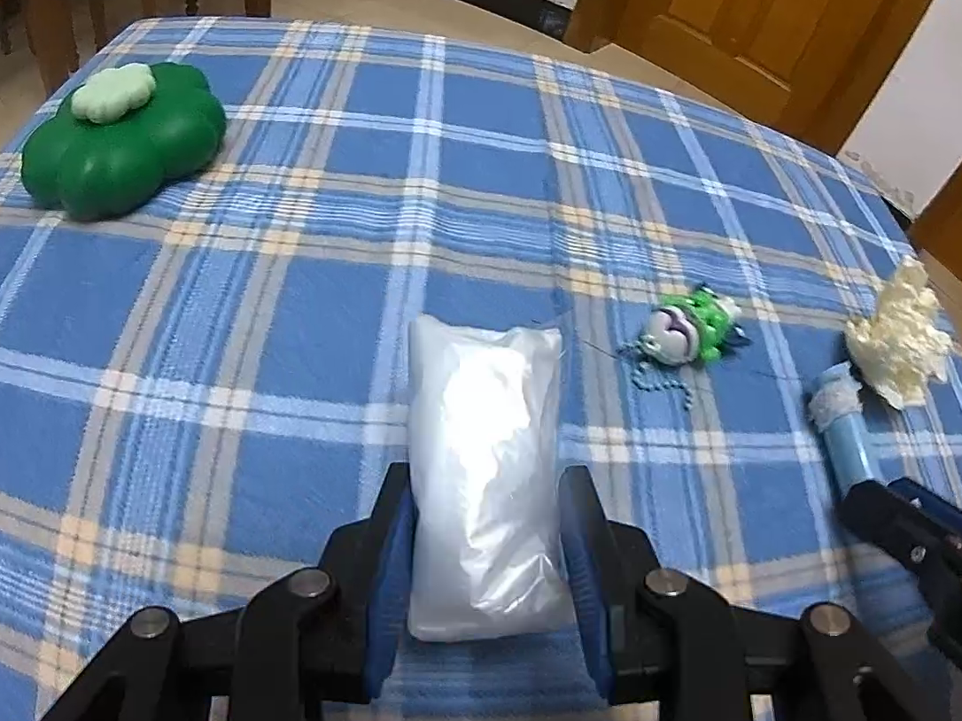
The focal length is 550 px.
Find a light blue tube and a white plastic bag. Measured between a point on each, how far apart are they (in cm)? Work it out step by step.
Light blue tube: pixel (844, 432), depth ≈ 17.1 cm
White plastic bag: pixel (484, 391), depth ≈ 11.3 cm
Difference across the image ≈ 13.4 cm
Depth difference = 17.1 - 11.3 = 5.8 cm
Total distance = √(difference across the image² + depth difference²) = √(13.4² + 5.8²) = 14.6 cm
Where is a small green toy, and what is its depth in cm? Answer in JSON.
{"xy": [165, 124], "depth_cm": 17.5}
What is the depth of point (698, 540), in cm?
15.1
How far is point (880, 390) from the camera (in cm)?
18.6
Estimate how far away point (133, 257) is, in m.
0.164
